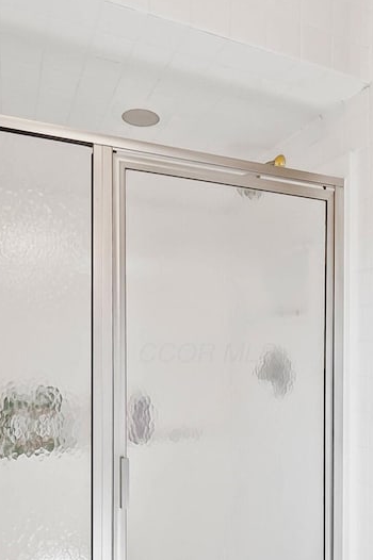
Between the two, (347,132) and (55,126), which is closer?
(55,126)

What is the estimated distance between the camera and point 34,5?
1317mm

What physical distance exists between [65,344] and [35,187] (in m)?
0.38

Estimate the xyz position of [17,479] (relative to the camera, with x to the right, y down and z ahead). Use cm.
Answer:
(-40, 48, 113)

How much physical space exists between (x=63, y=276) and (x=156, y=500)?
644mm

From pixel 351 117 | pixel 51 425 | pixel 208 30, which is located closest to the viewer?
pixel 51 425

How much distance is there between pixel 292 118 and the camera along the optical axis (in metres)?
1.89

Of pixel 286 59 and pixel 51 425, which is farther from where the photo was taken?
pixel 286 59

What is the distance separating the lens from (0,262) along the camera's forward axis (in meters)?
1.19

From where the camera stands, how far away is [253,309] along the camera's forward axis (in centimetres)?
147

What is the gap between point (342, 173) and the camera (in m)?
1.68

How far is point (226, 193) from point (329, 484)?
0.98 meters

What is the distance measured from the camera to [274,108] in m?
1.81

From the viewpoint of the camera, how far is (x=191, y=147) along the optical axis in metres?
2.17

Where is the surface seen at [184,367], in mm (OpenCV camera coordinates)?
(-4, 249, 1348)

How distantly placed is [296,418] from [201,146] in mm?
1236

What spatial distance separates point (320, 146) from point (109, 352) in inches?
43.3

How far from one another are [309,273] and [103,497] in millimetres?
919

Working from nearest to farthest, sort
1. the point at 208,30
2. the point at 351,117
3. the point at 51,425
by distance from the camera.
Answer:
the point at 51,425 → the point at 208,30 → the point at 351,117

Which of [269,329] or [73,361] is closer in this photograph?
[73,361]

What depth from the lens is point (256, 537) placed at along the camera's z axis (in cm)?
138

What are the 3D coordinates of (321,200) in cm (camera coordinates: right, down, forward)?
(44, -25, 163)

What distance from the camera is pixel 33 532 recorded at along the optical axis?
1.13 m
